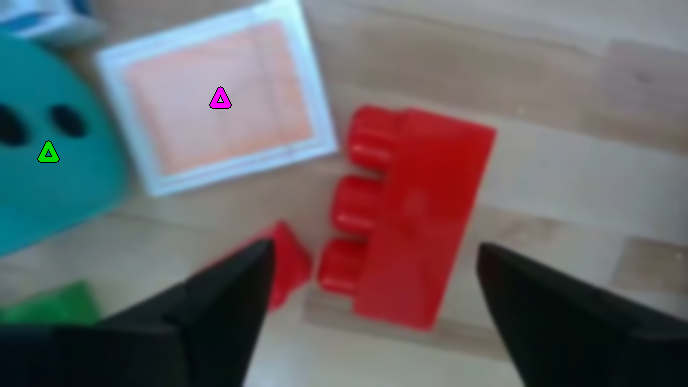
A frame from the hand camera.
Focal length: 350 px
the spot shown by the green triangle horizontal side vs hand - left
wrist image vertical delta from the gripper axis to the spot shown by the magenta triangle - up by 4.2 cm
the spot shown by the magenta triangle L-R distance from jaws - left by 6.5 cm
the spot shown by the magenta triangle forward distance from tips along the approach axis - 6.1 cm
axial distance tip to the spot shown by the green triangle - 3.3 cm
